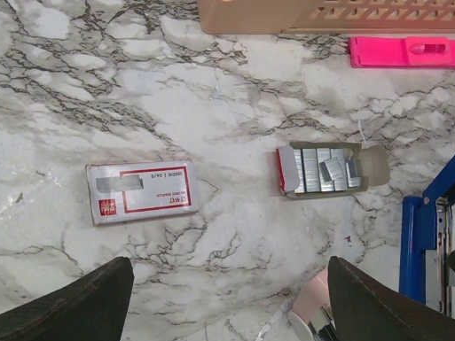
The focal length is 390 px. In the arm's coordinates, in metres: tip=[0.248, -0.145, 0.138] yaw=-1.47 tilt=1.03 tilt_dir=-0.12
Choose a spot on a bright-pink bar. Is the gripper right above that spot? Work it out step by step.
Bright-pink bar: pixel (419, 51)
Where the gripper would land: (174, 264)
Offset right in the picture ~ 0.209 m
Offset up in the picture ~ 0.185 m
Picture right, in the arm's axes = (cos(yaw), sin(yaw)) = (cos(-1.47), sin(-1.47)) = (0.101, -0.995)
Picture up, in the arm's axes = (-sin(yaw), cos(yaw)) = (0.995, 0.101)
Move = offset right * picture right + offset up * picture up = 0.209 * (0.101, -0.995) + 0.185 * (0.995, 0.101) = (0.205, -0.189) m
Goal = tip + move = (0.248, -0.145) + (0.205, -0.189) = (0.453, -0.334) m
Length of the move = sqrt(0.205**2 + (-0.189)**2) = 0.279 m
Lined up (within 0.02 m)? 0.279 >= 0.02, so no
